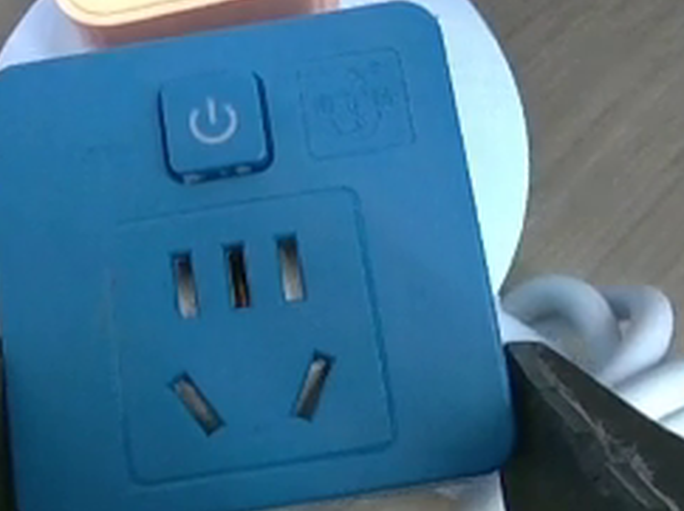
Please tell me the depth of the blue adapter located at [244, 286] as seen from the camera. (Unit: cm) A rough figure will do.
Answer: ~13 centimetres
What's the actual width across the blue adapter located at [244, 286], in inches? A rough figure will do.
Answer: ~2 inches
